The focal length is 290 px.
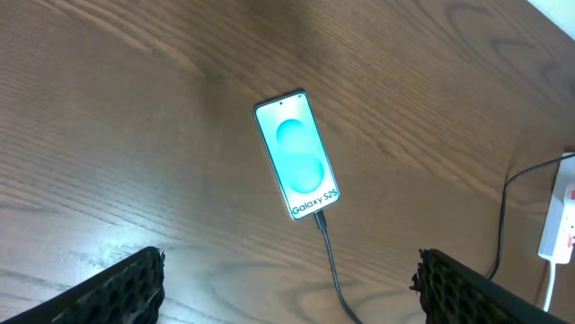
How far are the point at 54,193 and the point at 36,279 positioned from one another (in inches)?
3.27

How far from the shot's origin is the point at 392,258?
423mm

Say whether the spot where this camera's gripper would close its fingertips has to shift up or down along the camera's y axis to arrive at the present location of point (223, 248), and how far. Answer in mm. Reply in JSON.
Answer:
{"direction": "down", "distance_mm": 66}

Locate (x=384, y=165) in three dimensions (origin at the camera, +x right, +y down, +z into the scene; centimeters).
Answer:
(13.2, 0.3, 41.1)

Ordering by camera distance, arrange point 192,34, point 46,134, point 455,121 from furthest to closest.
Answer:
point 455,121
point 192,34
point 46,134

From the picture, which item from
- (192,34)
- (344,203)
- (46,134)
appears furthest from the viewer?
(344,203)

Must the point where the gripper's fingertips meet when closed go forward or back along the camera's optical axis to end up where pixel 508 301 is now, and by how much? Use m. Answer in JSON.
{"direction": "back", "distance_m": 0.034}

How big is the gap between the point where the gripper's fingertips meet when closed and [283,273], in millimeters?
289

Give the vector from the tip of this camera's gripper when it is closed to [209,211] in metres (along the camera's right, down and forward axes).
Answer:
(-0.090, 0.022, 0.235)

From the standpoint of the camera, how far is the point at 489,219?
19.30 inches

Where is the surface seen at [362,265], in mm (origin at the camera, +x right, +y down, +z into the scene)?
(101, 142, 405)

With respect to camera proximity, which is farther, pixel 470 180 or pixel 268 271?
pixel 470 180

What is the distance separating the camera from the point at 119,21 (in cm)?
29.2

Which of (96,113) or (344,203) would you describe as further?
(344,203)

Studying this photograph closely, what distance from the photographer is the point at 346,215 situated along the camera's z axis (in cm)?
39.3

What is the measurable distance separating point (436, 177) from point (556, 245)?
0.964 ft

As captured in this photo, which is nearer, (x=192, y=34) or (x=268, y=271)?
(x=192, y=34)

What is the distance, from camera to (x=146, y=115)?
0.997ft

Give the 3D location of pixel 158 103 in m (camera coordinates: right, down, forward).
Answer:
(-0.139, -0.063, 0.307)

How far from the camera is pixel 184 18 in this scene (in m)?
0.313

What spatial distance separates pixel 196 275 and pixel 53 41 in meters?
0.275

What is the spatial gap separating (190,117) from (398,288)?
1.225 ft

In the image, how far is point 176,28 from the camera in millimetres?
310

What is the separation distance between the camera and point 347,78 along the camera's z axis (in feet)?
1.263

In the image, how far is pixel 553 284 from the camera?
560 mm

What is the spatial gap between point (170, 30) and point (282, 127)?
159 millimetres

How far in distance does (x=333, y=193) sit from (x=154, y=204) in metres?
0.211
